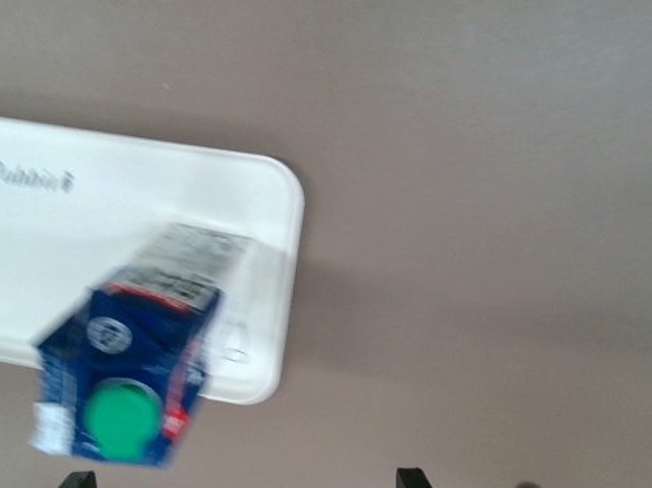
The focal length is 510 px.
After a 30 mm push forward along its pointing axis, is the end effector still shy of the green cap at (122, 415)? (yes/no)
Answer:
yes
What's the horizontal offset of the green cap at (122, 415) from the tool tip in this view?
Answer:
left by 62 mm
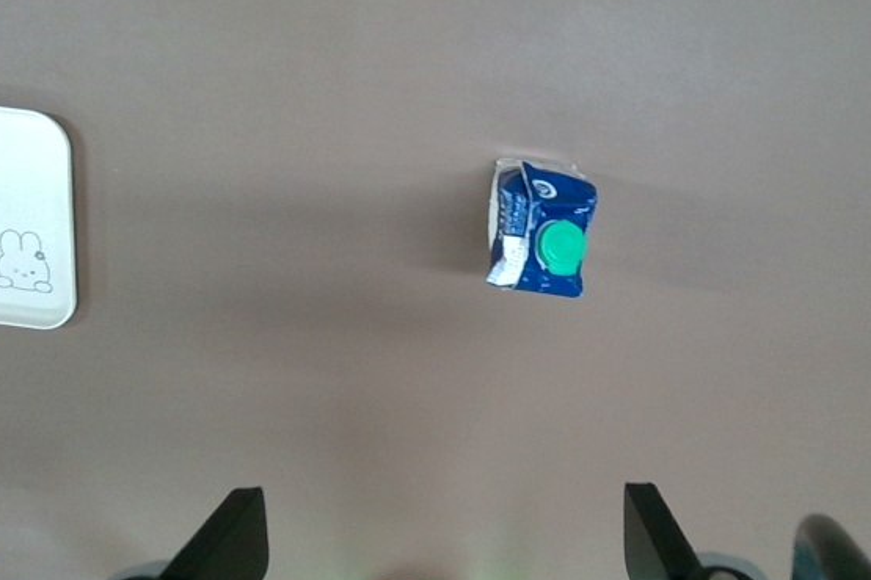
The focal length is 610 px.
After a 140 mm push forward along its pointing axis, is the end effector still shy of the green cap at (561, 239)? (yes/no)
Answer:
yes
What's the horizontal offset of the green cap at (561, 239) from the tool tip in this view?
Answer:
right by 62 mm
